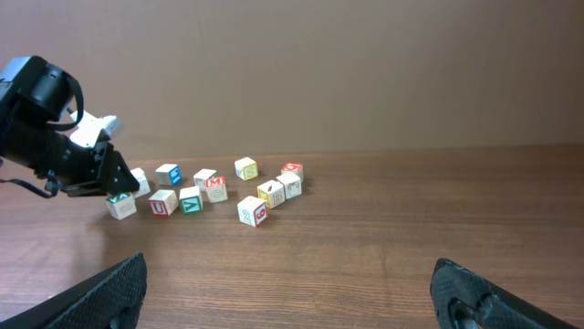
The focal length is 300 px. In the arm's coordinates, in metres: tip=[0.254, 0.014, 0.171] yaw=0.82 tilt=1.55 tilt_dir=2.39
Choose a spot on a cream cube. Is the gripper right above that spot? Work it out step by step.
Cream cube: at (252, 209)
Where the gripper would land: below the picture
Gap right in the picture ≈ -0.065 m
Gap up in the picture ≈ 0.272 m
Picture right, in the arm's axes = (cos(yaw), sin(yaw)) = (cos(0.82), sin(0.82)) = (0.682, 0.731)
Picture up, in the arm's axes = (-sin(yaw), cos(yaw)) = (-0.731, 0.682)
Move = gap right · picture right + gap up · picture up = -0.065 · (0.682, 0.731) + 0.272 · (-0.731, 0.682) = (-0.243, 0.138) m
New position = tip + move = (0.254, 0.014) + (-0.243, 0.138) = (0.011, 0.152) m
Length of the move = √((-0.243)² + 0.138²) = 0.279 m
Lined up (within 0.02 m)? 0.279 ≥ 0.02, so no
